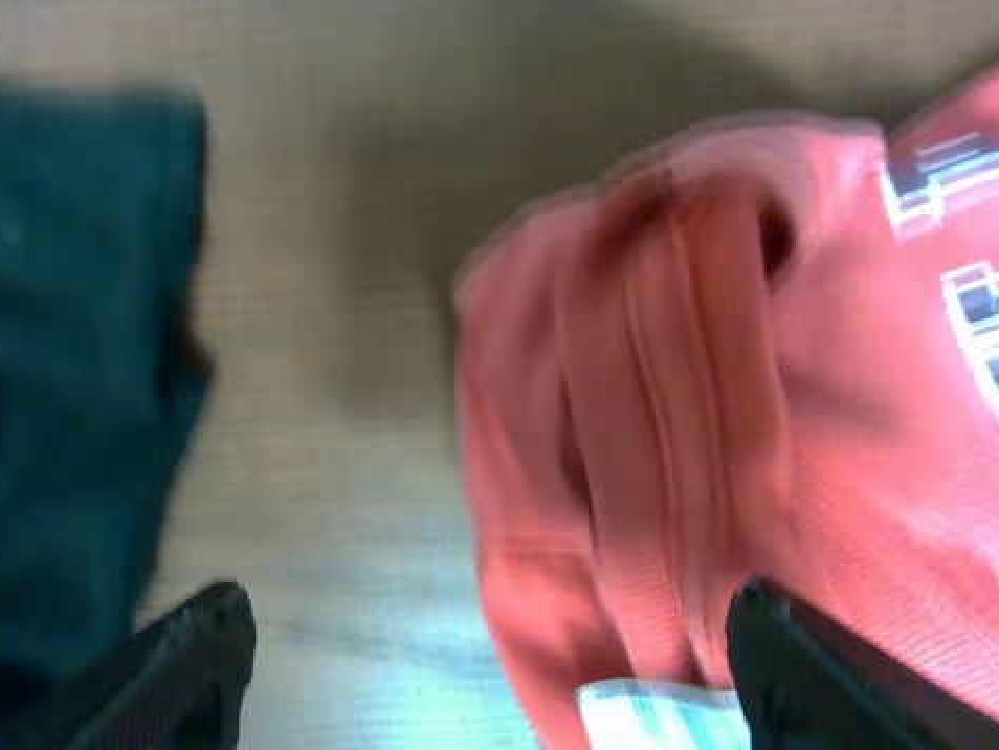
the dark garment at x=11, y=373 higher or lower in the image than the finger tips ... higher
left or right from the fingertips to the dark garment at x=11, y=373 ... left
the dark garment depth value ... 6.9 inches
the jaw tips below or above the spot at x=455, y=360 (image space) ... below
